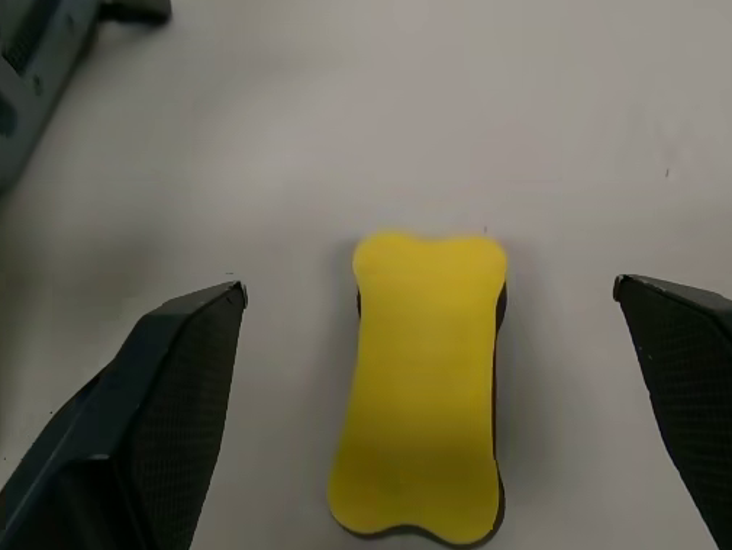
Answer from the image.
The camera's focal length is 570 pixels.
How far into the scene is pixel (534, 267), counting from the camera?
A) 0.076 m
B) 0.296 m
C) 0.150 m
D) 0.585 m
C) 0.150 m

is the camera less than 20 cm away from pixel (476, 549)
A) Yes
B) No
A) Yes

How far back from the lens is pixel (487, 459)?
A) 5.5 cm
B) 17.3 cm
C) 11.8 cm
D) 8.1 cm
C) 11.8 cm

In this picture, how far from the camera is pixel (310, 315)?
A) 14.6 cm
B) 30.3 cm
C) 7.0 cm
A) 14.6 cm

